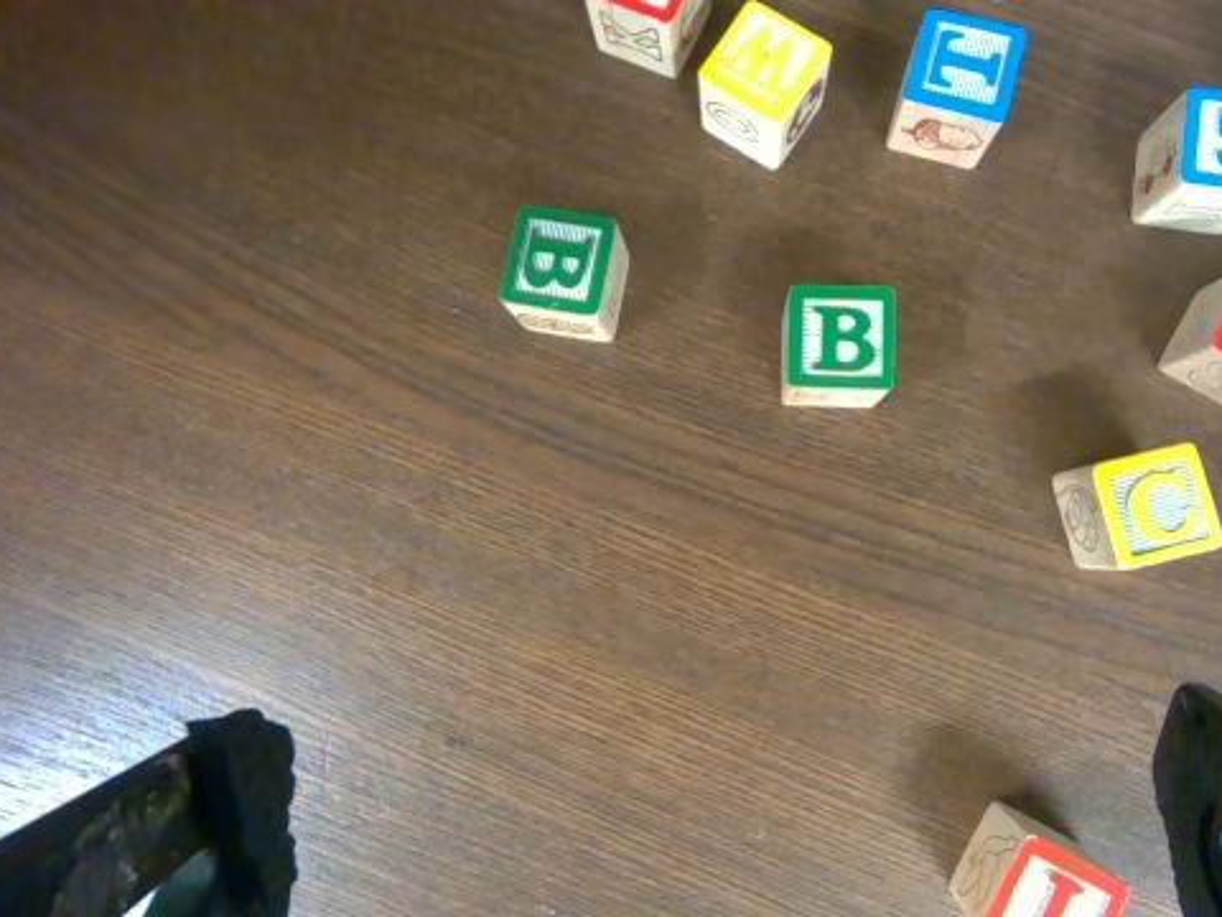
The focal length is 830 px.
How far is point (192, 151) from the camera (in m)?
0.284
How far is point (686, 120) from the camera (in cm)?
27.6
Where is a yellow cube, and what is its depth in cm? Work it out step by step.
Position in the image: (1136, 500)
Edges: (1125, 456), (1151, 563)
Size in pixels = √((1151 - 1125)² + (563 - 456)²) = 110 px
True size ≈ 3.0 cm
Depth = focal length × true size / size in pixels = 830 × 3.0 / 110 = 22.6 cm
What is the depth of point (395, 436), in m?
0.268
